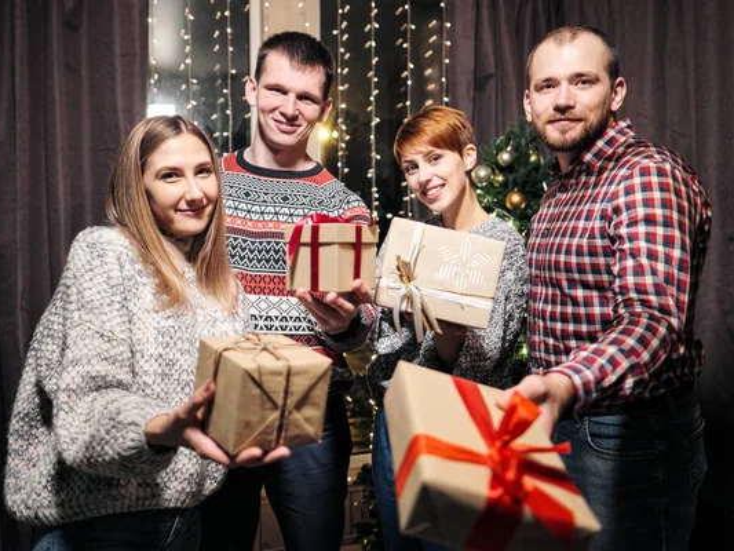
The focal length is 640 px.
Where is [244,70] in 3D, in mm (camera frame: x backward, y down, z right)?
(-3187, -1017, -610)

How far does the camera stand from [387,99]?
348cm

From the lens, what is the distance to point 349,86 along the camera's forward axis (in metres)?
3.40

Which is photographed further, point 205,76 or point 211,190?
point 205,76

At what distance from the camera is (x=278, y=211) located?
1981 mm

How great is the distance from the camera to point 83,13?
8.73ft

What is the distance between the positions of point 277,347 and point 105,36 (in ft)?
7.00

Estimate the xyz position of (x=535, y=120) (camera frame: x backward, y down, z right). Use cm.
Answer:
(-169, -40, 44)

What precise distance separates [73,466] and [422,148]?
1.39 metres

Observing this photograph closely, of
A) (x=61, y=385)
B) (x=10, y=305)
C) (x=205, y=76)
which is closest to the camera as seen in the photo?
(x=61, y=385)

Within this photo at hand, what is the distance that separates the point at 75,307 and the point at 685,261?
1.23 m

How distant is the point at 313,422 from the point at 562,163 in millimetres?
983

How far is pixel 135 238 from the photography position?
1.41 meters

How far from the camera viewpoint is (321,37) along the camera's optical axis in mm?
3305

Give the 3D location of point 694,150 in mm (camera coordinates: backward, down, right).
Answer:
(-2755, -529, 1391)

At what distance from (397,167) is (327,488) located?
6.50 feet

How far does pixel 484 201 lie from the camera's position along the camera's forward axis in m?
2.73

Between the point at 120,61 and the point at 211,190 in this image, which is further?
the point at 120,61

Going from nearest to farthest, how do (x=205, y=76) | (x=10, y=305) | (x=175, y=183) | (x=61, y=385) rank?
(x=61, y=385)
(x=175, y=183)
(x=10, y=305)
(x=205, y=76)

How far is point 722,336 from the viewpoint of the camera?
2.60 metres

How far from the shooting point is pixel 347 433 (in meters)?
2.05

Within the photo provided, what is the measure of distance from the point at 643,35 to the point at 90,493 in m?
2.95

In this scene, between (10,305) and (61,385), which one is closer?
(61,385)
